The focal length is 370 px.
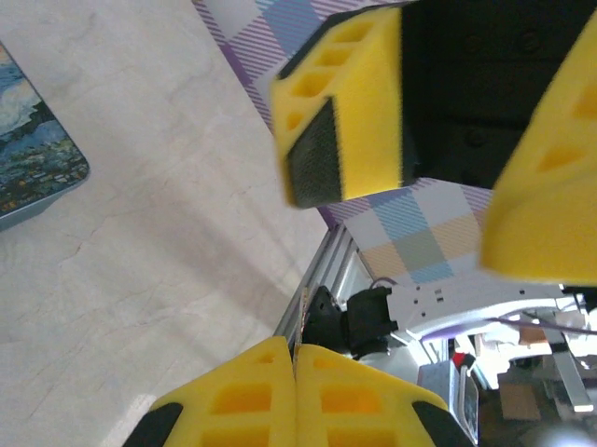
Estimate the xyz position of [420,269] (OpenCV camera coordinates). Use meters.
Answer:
(0.285, 0.101, 0.820)

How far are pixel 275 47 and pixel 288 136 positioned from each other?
2.251 ft

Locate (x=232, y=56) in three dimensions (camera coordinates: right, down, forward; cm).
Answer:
(-12.0, -33.6, 72.5)

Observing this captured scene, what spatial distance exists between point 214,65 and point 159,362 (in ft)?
1.584

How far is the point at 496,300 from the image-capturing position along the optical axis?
404 millimetres

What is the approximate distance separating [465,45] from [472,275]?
37.8cm

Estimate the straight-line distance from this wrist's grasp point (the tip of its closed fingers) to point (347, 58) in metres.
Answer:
0.082

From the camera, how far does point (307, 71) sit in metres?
0.099

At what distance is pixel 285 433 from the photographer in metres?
0.056

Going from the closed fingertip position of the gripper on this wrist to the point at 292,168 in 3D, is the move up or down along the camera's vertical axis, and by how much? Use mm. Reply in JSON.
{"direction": "up", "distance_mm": 48}

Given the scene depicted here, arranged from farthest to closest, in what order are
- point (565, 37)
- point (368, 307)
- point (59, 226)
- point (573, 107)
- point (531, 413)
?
1. point (531, 413)
2. point (368, 307)
3. point (59, 226)
4. point (565, 37)
5. point (573, 107)

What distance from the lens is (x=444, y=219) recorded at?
747 mm

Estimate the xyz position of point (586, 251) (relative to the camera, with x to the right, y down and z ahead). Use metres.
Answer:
(0.045, 0.004, 0.056)

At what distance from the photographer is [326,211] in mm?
817

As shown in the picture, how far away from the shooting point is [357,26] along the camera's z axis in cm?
10.5

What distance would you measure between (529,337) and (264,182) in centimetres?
116.8

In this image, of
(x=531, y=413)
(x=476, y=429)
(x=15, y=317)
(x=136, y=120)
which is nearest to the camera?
(x=15, y=317)

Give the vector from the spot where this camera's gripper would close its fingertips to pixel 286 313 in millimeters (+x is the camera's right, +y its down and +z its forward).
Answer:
(-10, 97, 452)

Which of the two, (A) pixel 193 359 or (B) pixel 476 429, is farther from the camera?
(B) pixel 476 429

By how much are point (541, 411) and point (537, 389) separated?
0.171 metres

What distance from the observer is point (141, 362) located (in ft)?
1.111

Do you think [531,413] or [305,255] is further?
[531,413]

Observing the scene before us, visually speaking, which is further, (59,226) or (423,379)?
(423,379)

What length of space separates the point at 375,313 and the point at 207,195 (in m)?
0.273

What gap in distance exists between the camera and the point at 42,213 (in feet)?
1.025

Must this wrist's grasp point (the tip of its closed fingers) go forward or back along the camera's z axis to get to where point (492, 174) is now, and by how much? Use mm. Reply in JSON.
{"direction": "forward", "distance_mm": 35}

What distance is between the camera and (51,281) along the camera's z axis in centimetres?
30.1
